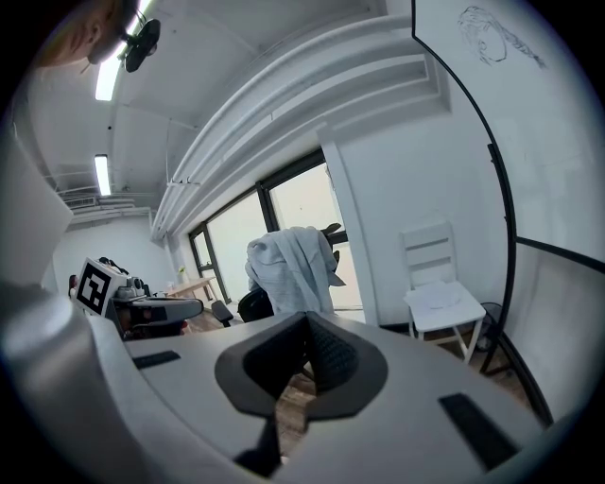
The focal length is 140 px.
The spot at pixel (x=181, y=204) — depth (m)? The spot at pixel (x=181, y=204) sits about 1.85 m away.
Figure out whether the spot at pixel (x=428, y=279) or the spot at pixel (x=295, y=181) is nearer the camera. That's the spot at pixel (x=428, y=279).
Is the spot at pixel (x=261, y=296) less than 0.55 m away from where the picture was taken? yes
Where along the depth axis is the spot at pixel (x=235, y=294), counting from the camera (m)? About 2.41 m.
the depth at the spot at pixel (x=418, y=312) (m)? It's 0.63 m away.
